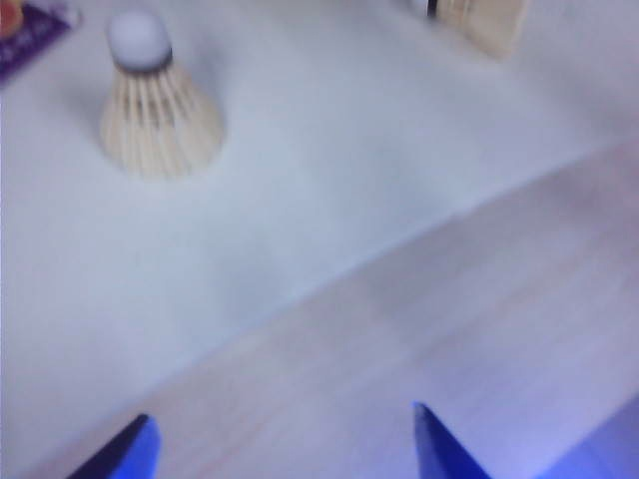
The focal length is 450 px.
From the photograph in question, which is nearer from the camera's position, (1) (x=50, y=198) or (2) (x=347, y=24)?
(1) (x=50, y=198)

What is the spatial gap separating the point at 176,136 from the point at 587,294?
29.0cm

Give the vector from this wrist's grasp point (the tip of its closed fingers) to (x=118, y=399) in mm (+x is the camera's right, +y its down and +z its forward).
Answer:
(-85, 34, 110)

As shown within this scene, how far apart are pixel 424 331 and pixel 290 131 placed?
15.4cm

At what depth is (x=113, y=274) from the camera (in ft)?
0.747

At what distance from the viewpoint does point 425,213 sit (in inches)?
10.44

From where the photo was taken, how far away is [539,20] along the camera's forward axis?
1.156 ft

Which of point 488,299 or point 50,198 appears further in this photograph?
point 488,299

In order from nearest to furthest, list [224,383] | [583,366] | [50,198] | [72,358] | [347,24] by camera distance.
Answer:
1. [72,358]
2. [50,198]
3. [224,383]
4. [583,366]
5. [347,24]

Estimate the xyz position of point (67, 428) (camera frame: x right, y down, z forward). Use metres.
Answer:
(-0.113, 0.082, 0.198)

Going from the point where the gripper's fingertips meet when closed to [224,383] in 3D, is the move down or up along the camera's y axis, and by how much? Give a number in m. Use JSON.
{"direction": "down", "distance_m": 0.046}

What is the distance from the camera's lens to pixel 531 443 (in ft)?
0.898

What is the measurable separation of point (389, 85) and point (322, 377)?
0.195 meters

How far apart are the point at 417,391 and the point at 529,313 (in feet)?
0.321

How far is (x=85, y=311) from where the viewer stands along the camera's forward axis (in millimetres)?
219

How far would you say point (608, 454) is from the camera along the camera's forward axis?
278 mm

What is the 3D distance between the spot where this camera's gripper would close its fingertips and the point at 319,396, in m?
0.183

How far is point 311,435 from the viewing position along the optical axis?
0.260 metres

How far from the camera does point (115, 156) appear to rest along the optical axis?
0.249 meters

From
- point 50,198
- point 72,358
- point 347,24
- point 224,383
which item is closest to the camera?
point 72,358

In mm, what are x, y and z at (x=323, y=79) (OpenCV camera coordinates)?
(-3, -107, 300)

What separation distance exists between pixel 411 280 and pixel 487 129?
0.112 m

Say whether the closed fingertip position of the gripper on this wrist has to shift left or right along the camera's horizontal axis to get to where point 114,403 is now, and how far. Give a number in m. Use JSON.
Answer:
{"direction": "left", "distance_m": 0.086}

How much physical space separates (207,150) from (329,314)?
0.126 metres

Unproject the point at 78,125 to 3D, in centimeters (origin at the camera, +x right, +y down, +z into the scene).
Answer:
(-14.3, -6.6, 26.2)

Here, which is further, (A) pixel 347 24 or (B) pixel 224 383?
(A) pixel 347 24

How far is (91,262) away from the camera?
0.751 ft
